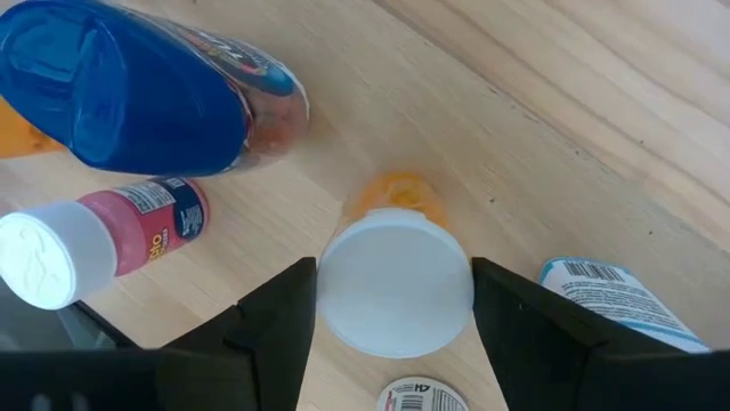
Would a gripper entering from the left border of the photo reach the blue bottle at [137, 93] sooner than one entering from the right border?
yes
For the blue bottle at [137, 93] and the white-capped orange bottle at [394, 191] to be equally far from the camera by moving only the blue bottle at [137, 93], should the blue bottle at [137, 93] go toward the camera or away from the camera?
away from the camera
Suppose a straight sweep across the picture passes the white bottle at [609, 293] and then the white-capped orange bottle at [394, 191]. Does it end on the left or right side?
left
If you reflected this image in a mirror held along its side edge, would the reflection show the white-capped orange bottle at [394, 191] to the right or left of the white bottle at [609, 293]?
right
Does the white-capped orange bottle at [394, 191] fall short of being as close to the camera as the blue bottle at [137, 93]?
yes
